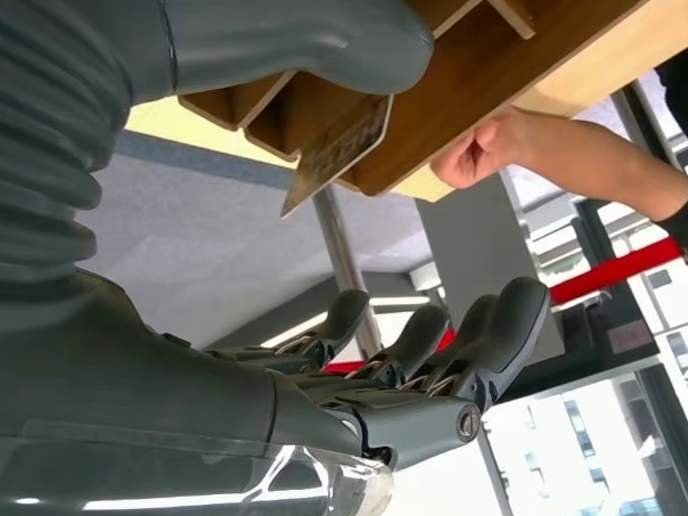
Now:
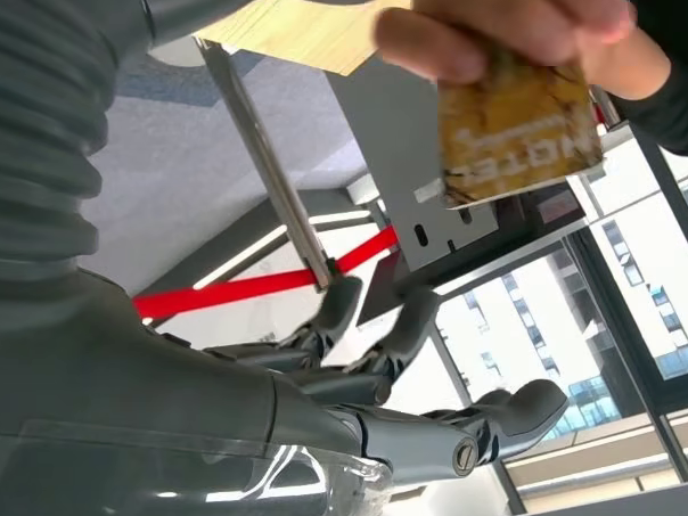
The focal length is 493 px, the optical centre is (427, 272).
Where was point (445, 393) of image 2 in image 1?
[485, 493]
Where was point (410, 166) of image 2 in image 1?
[480, 277]
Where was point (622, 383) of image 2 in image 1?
[679, 510]
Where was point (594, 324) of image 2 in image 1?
[651, 439]
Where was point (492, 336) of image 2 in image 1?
[539, 437]
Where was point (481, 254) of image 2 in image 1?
[543, 377]
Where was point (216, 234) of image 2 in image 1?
[280, 302]
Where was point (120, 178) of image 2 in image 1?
[204, 246]
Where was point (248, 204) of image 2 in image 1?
[315, 279]
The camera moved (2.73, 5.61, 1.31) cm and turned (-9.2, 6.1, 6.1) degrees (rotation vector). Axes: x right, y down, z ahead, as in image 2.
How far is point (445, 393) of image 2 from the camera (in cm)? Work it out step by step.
Same point in image 1: (485, 493)
Lens distortion: small
With the camera's turn undone = (485, 493) rotated by (9.2, -6.1, -6.1) degrees = (448, 398)
Disparity in y = 398 - 393 = 5 px, too small to triangulate
Estimated depth: about 387.9 cm
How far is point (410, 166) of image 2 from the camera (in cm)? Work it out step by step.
Same point in image 1: (480, 277)
Lens distortion: small
With the camera's turn undone = (480, 277) rotated by (9.2, -6.1, -6.1) degrees = (424, 195)
Disparity in y = 195 - 166 = 29 px
Pixels from centre = 195 - 272 = -77 px
Depth = (focal length * move down - pixels from centre * move ahead) / disparity = (493 * 5.61 - (-77) * 1.31) / 29 = (2765.73 - (-100.87)) / 29 = 2866.6 / 29 = 98.8 cm
